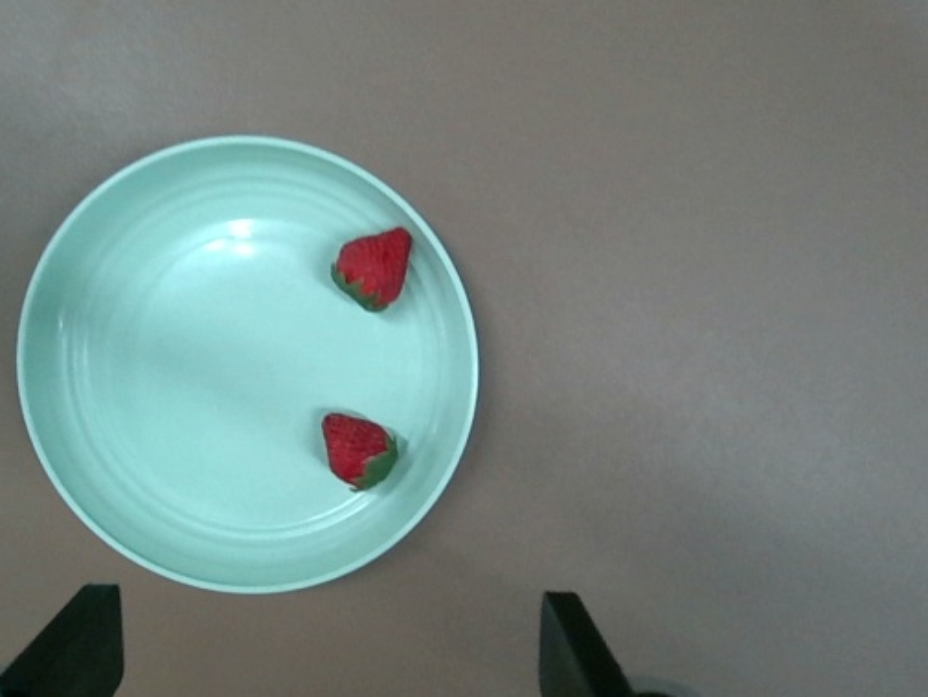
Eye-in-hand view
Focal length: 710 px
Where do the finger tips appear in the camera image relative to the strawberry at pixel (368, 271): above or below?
In the camera image, the finger tips are below the strawberry at pixel (368, 271).
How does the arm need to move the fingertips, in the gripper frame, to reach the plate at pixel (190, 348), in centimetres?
It's 7.6 centimetres left, 5.4 centimetres up and 16.7 centimetres forward.
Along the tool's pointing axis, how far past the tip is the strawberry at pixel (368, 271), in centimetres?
14.2 centimetres forward.
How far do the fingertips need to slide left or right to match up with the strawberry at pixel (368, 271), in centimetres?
Estimate: 0.6 centimetres right.
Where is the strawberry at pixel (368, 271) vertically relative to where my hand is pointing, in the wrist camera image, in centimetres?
Roughly 8.8 centimetres up.
